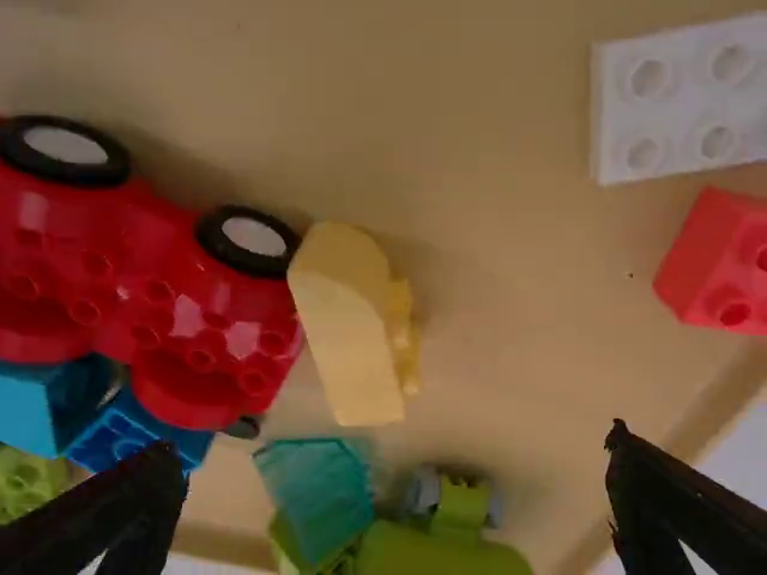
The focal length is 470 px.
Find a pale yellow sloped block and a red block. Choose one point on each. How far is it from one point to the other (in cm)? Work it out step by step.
Pale yellow sloped block: at (348, 330), depth ≈ 11.5 cm
Red block: at (720, 262), depth ≈ 11.6 cm
Difference across the image ≈ 9.5 cm
Depth difference = 11.6 - 11.5 = 0.1 cm
Total distance = √(difference across the image² + depth difference²) = √(9.5² + 0.1²) = 9.5 cm
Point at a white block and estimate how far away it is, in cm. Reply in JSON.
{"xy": [682, 96], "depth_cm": 10.8}
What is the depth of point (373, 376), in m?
0.12
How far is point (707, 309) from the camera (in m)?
0.12
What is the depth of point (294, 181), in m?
0.13
